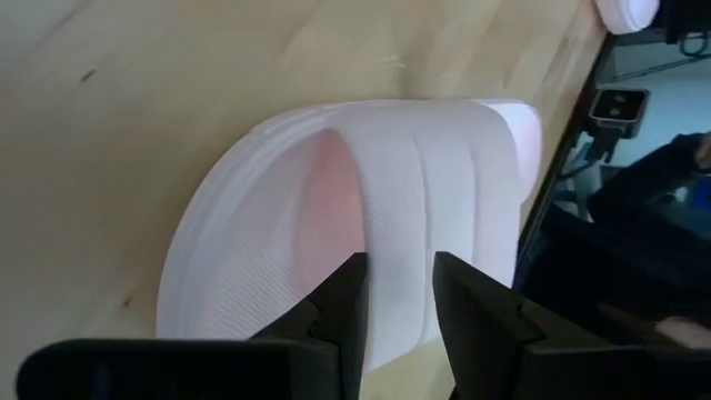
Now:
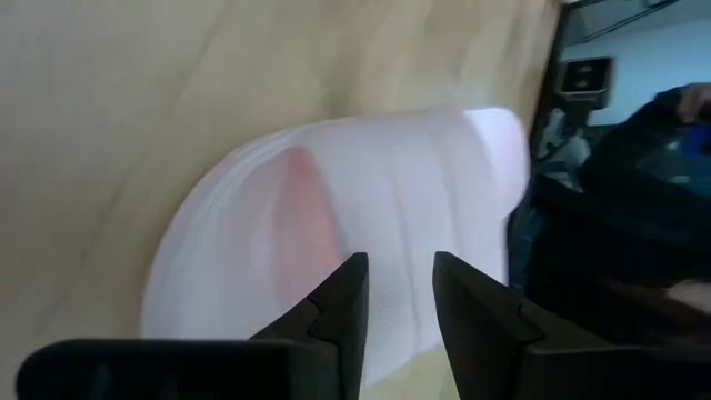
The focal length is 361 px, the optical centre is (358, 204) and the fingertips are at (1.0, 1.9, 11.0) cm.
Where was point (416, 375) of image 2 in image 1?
[416, 362]
